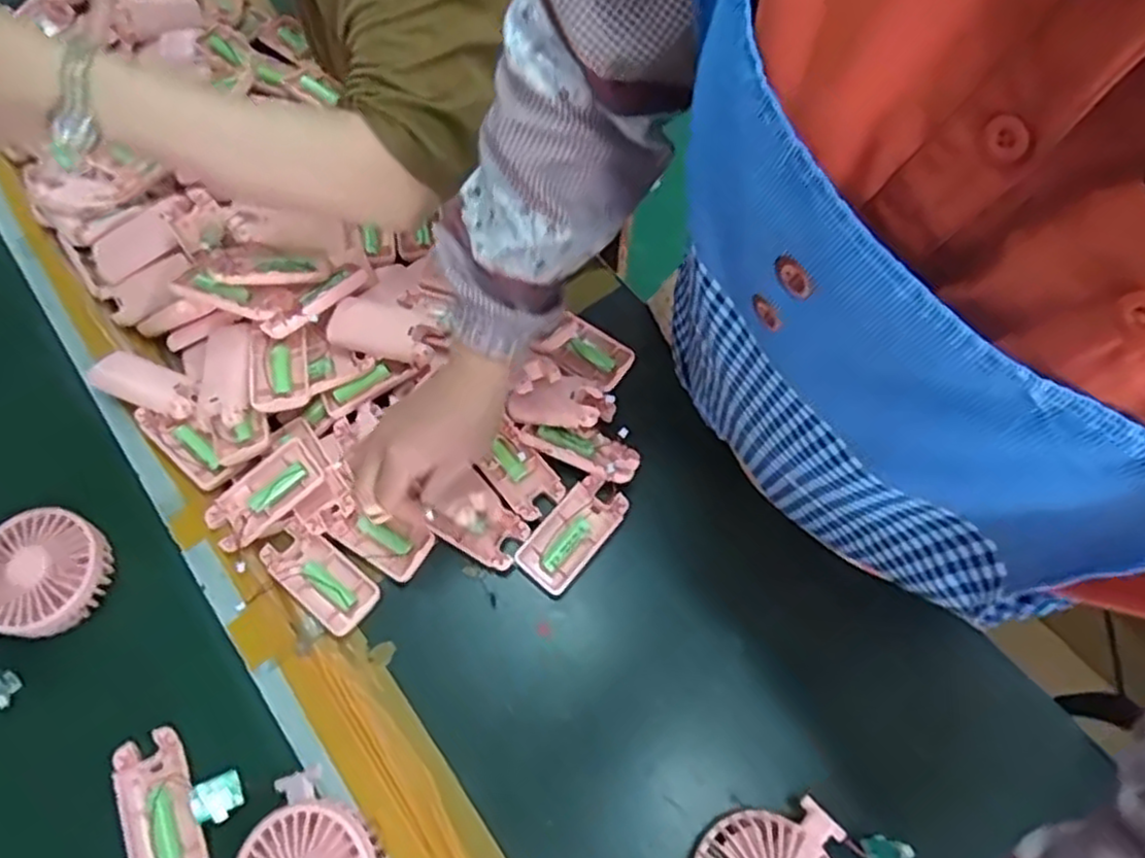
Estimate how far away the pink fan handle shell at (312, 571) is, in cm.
57.3
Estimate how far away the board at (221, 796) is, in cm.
48.4
